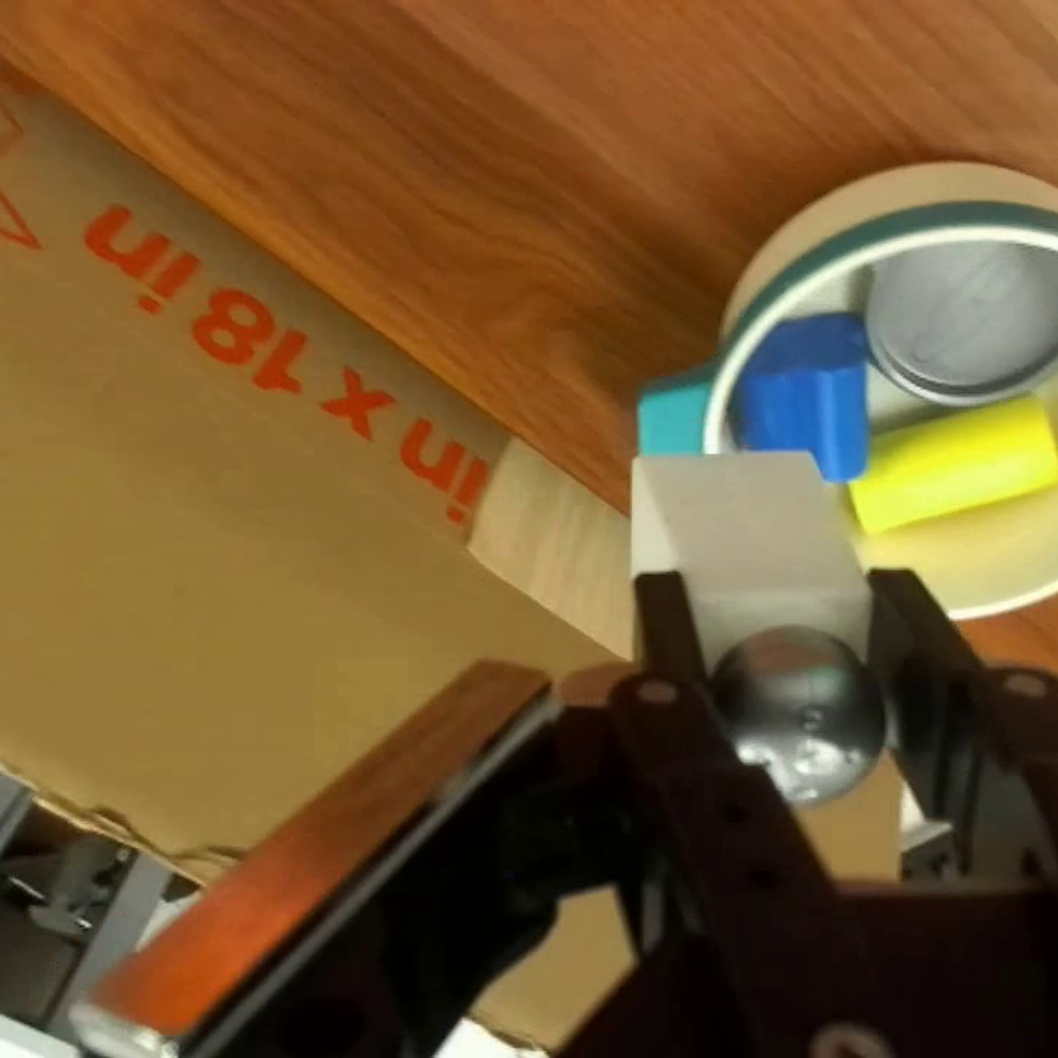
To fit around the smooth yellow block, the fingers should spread 2.9 cm.
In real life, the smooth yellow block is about 6.1 cm long.
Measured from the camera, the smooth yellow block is 32.9 cm away.
